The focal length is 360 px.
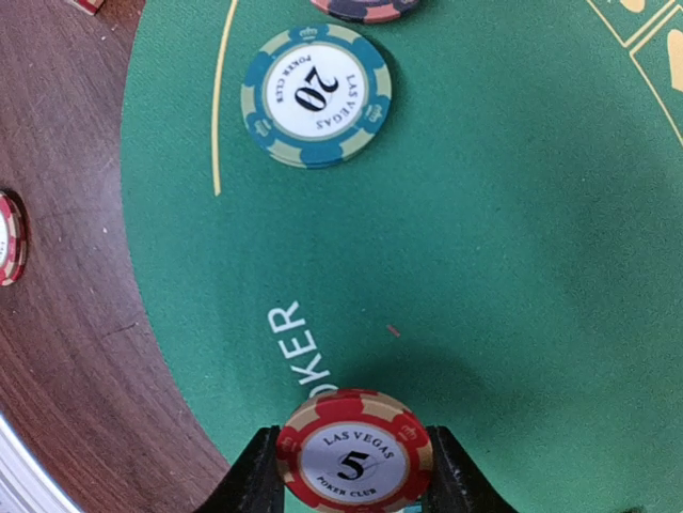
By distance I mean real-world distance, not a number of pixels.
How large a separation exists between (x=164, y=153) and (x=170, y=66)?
0.029m

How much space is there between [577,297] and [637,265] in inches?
1.15

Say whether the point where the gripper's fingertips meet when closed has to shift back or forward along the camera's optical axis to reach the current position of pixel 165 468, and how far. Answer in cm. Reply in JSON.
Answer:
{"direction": "forward", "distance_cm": 2.7}

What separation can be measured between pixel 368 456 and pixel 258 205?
0.074 metres

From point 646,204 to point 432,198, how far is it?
0.082m

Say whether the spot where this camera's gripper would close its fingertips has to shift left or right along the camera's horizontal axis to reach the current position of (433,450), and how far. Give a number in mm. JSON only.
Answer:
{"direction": "right", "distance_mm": 21}

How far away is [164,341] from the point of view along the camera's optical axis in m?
0.109

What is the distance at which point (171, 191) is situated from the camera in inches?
4.02

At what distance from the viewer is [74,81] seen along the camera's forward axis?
10.0 cm

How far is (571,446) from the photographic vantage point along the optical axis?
110mm

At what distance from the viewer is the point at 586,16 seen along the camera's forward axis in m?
0.089

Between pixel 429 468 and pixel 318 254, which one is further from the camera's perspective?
pixel 318 254

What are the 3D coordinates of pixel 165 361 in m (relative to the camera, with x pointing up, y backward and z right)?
(-0.037, -0.110, -0.062)

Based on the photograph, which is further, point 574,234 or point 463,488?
point 574,234

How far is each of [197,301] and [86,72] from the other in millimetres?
98

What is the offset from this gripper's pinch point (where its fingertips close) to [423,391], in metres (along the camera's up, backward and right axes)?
(0.011, -0.016, 0.022)

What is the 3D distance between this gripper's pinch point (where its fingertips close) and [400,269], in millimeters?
53

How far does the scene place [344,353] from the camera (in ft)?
0.351

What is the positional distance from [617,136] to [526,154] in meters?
0.039

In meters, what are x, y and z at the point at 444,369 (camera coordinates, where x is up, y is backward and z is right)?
(-0.036, -0.107, 0.030)

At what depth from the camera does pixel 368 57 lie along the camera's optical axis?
8.5 centimetres

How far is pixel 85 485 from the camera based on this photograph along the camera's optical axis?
0.125 m

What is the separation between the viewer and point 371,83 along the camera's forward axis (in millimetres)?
86

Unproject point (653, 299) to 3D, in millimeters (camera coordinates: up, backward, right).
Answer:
(-17, -101, 115)
